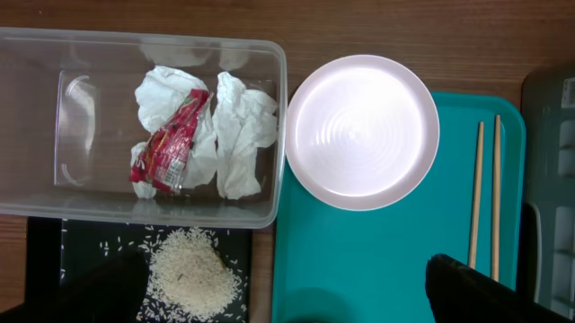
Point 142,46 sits 0.30 metres from the camera.
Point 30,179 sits 0.36 metres from the camera.
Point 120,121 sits 0.39 metres from the camera.
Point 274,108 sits 0.36 metres from the camera.
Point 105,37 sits 0.30 metres from the camera.
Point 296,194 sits 0.38 metres from the camera.
